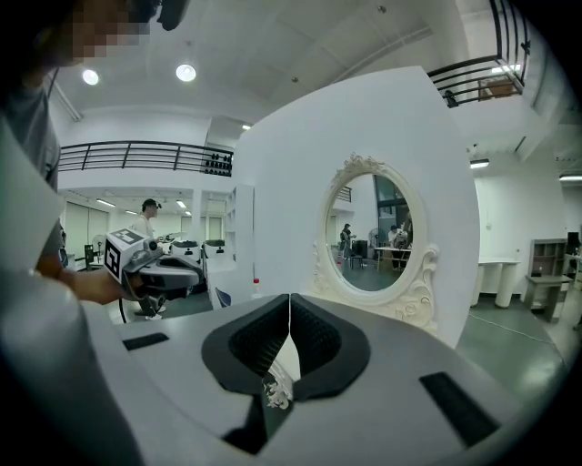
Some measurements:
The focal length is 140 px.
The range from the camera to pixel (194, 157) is 3165 mm.
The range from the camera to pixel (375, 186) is 555 mm.
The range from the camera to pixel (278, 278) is 1247 mm.
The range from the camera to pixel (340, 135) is 661 mm.
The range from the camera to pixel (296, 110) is 1032 mm.
